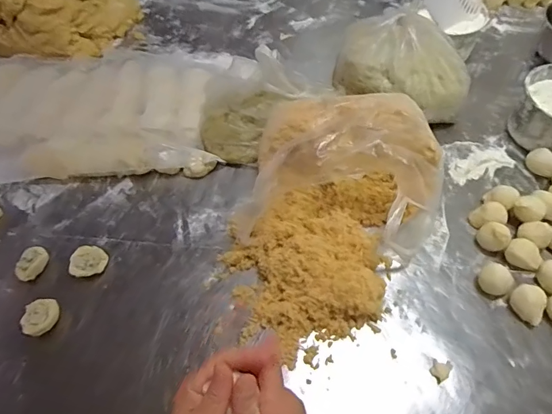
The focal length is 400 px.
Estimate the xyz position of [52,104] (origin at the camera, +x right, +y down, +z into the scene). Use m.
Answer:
(-0.425, -0.194, 0.754)

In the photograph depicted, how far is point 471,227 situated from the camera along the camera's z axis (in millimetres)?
637

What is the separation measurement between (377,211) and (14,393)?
0.565 m

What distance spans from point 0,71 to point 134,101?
1.044 ft

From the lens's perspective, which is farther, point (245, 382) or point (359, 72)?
point (359, 72)

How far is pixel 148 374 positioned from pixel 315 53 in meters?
0.726

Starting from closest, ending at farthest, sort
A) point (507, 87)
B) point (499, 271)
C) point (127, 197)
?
point (499, 271)
point (127, 197)
point (507, 87)

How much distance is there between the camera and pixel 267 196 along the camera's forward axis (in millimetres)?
576

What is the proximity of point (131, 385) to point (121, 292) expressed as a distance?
138mm

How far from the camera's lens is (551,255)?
60.0 centimetres

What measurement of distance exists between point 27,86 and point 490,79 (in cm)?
93.8

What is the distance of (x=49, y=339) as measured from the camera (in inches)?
21.92

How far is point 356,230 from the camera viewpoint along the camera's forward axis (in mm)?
610

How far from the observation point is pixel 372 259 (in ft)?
1.964

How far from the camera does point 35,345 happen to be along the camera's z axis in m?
0.549

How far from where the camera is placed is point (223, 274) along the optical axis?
0.608 metres

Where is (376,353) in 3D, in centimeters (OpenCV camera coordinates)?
(13.5, 19.6, 53.7)

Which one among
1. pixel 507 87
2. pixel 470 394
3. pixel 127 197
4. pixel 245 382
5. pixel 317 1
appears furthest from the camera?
pixel 317 1

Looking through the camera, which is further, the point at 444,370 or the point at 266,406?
the point at 444,370

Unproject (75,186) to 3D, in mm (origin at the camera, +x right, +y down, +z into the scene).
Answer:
(-355, -37, 705)

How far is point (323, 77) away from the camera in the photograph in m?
0.874

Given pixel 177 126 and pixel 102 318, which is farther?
pixel 177 126

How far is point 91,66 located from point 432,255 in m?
0.762
